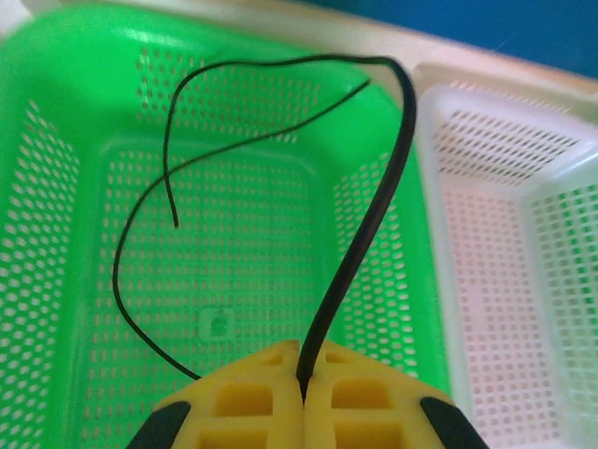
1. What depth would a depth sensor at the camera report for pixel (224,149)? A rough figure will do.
About 31 cm.
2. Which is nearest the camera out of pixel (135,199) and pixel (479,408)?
pixel (135,199)
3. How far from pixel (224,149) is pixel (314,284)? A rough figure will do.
Approximately 14 cm.
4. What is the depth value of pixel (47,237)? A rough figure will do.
It's 22 cm away.
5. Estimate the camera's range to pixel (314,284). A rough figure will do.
It's roughly 32 cm from the lens.
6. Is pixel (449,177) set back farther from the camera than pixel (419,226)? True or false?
true
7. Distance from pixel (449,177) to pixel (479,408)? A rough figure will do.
Looks like 23 cm.
